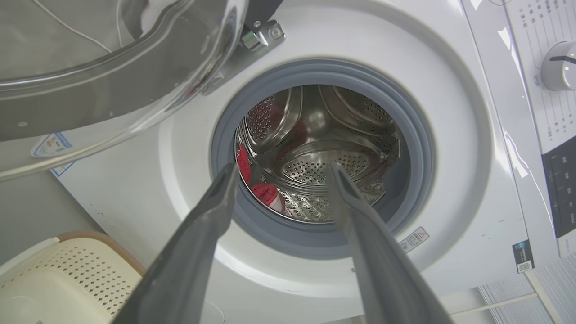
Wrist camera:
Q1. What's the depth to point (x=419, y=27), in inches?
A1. 9.7 in.

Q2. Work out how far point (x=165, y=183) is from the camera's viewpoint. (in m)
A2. 0.383 m.

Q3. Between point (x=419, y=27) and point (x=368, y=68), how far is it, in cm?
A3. 6.8 cm.

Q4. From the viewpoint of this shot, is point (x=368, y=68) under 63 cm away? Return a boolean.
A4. True

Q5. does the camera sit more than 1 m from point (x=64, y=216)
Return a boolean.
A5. False

